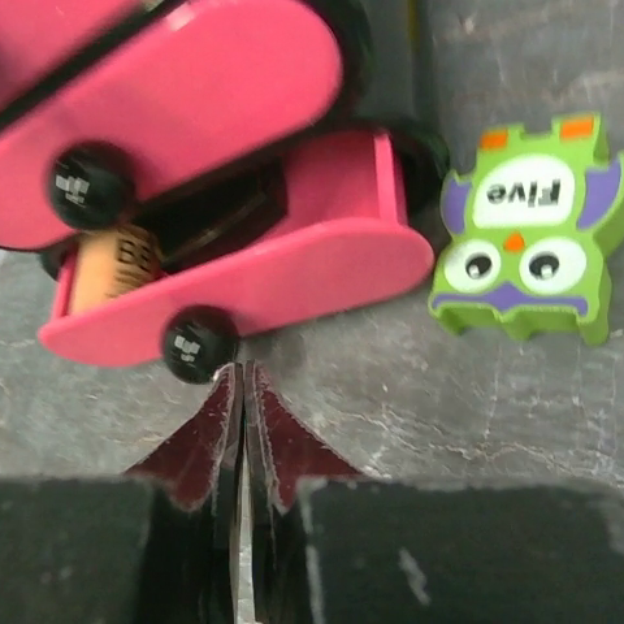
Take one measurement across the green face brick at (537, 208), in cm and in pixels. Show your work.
Physical size: about 6.5 cm
Edges: (522, 338), (546, 134)
Apparent size = sqrt((546 - 522)^2 + (338 - 134)^2) = 205 px
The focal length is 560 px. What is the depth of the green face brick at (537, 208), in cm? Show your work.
Depth = focal length * physical size / apparent size = 560 * 6.5 / 205 = 17.8 cm
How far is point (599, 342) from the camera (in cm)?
16.2
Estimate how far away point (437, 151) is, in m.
0.188
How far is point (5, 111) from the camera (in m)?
0.176
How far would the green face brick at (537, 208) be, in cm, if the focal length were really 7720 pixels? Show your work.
Depth = focal length * physical size / apparent size = 7720 * 6.5 / 205 = 244.8 cm
